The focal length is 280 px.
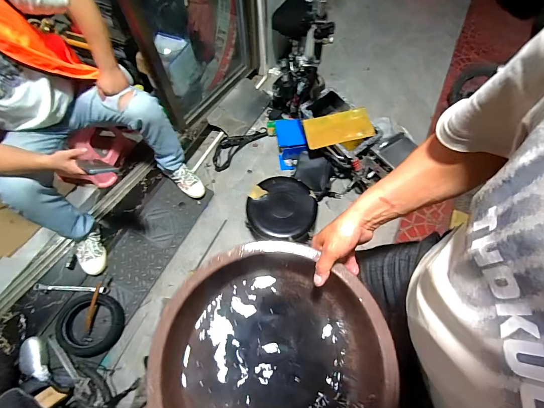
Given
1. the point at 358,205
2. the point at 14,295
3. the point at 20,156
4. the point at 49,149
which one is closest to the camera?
the point at 358,205

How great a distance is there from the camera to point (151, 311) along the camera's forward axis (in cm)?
124.3

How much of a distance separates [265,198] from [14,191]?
0.870 metres

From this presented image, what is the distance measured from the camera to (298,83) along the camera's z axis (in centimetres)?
143.6

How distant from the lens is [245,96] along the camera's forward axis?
69.98 inches

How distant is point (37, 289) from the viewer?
121.4 centimetres

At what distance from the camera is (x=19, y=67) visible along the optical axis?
2.930 feet

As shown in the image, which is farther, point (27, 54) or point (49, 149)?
point (49, 149)

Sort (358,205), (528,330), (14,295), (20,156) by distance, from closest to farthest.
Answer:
(528,330), (358,205), (20,156), (14,295)

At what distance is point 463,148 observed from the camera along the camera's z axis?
0.368 metres

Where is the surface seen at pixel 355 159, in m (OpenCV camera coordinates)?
(0.396, -0.214, 1.351)

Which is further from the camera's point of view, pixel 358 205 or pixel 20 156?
pixel 20 156

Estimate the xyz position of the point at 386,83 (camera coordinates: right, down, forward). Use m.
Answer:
(0.720, -0.757, 1.789)

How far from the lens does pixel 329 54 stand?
1.946 m

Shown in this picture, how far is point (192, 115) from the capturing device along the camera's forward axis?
1608 millimetres

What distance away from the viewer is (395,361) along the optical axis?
43.2cm

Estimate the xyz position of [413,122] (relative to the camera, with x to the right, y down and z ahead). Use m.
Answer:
(0.860, -0.495, 1.732)

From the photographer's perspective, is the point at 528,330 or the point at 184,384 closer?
the point at 528,330

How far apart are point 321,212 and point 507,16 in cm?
209.0

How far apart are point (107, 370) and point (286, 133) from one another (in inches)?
52.98

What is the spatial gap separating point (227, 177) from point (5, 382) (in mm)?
1191

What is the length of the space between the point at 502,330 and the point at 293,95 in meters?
1.477

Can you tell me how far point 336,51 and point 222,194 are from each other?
130.5 cm
